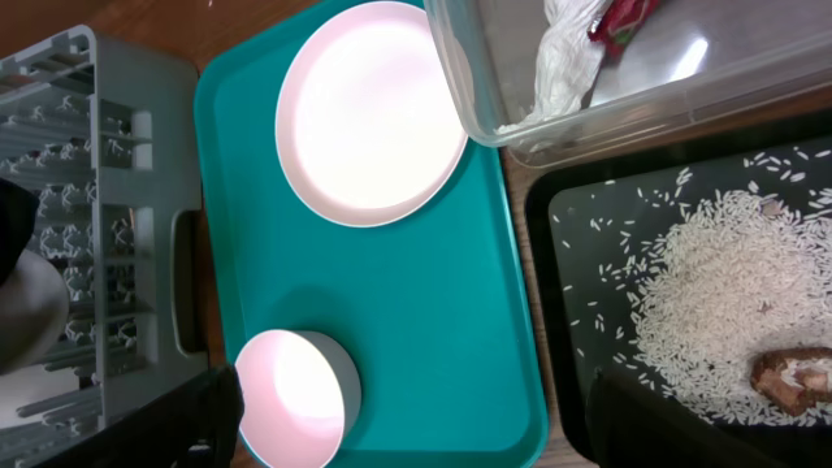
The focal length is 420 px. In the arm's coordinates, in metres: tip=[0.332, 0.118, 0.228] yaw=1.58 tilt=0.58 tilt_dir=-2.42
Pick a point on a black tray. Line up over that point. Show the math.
Black tray: at (793, 443)
Spot straight below the gripper: (539, 281)
Error right in the picture: about 0.144 m
Error up in the picture: about -0.086 m
Picture right, in the arm's axes = (cos(yaw), sin(yaw)) = (cos(1.58), sin(1.58)) = (-0.009, 1.000)
Picture up, in the arm's axes = (-sin(yaw), cos(yaw)) = (-1.000, -0.009)
Move = error right * picture right + error up * picture up = 0.144 * (-0.009, 1.000) + (-0.086) * (-1.000, -0.009) = (0.085, 0.145) m
Target = tip + move = (0.332, 0.118) + (0.085, 0.145) = (0.417, 0.263) m
Distance to move = sqrt(0.085^2 + 0.145^2) = 0.168 m
Lined up to begin with (within 0.02 m)? 0.168 >= 0.02, so no
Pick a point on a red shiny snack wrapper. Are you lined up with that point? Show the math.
Red shiny snack wrapper: at (616, 21)
Spot straight below the gripper: (539, 281)
Error right in the picture: about 0.049 m
Error up in the picture: about 0.165 m
Picture right, in the arm's axes = (cos(yaw), sin(yaw)) = (cos(1.58), sin(1.58)) = (-0.009, 1.000)
Picture up, in the arm's axes = (-sin(yaw), cos(yaw)) = (-1.000, -0.009)
Move = error right * picture right + error up * picture up = 0.049 * (-0.009, 1.000) + 0.165 * (-1.000, -0.009) = (-0.165, 0.048) m
Target = tip + move = (0.332, 0.118) + (-0.165, 0.048) = (0.167, 0.166) m
Distance to move = sqrt((-0.165)^2 + 0.048^2) = 0.172 m
Lined up (within 0.02 m)? 0.172 >= 0.02, so no
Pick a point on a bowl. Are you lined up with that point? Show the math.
Bowl: at (295, 368)
Spot straight below the gripper: (539, 281)
Error right in the picture: about -0.216 m
Error up in the picture: about -0.090 m
Picture right, in the arm's axes = (cos(yaw), sin(yaw)) = (cos(1.58), sin(1.58)) = (-0.009, 1.000)
Picture up, in the arm's axes = (-sin(yaw), cos(yaw)) = (-1.000, -0.009)
Move = error right * picture right + error up * picture up = -0.216 * (-0.009, 1.000) + (-0.090) * (-1.000, -0.009) = (0.092, -0.215) m
Target = tip + move = (0.332, 0.118) + (0.092, -0.215) = (0.424, -0.097) m
Distance to move = sqrt(0.092^2 + (-0.215)^2) = 0.234 m
Lined up (within 0.02 m)? 0.234 >= 0.02, so no
